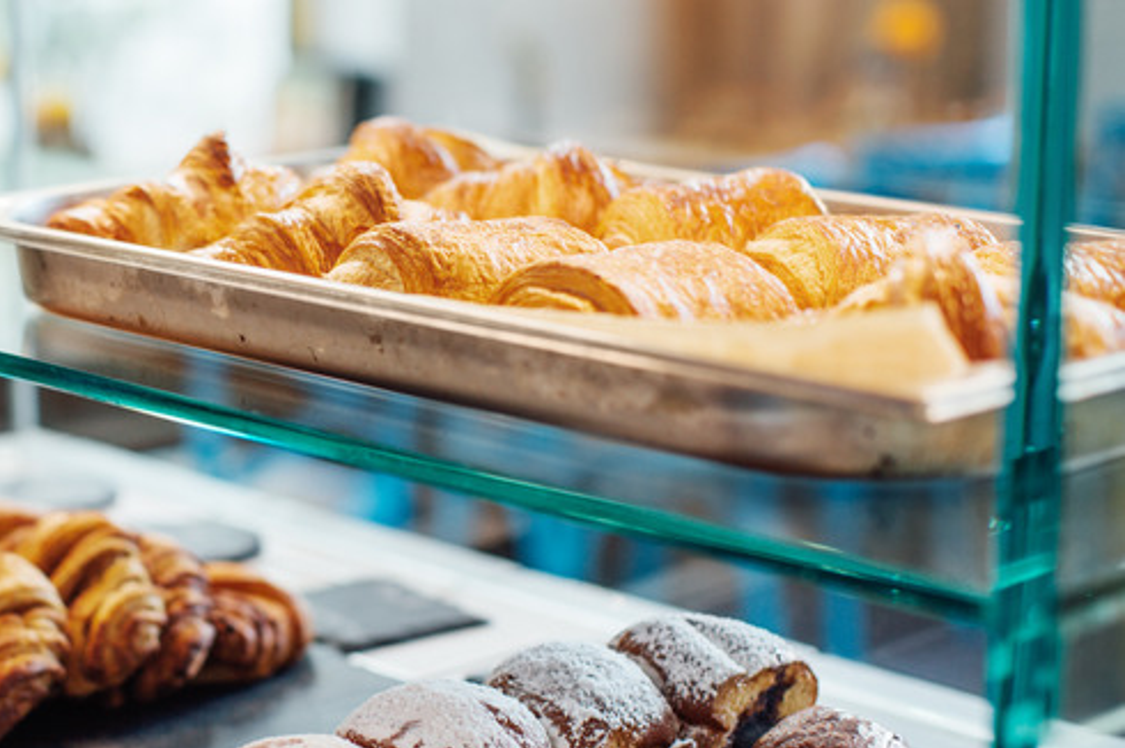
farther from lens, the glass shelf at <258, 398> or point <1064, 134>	glass shelf at <258, 398>
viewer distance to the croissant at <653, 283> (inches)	39.1
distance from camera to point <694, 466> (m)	0.937
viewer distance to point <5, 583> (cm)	139.7
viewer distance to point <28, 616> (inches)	54.7
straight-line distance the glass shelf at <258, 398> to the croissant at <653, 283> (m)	0.156
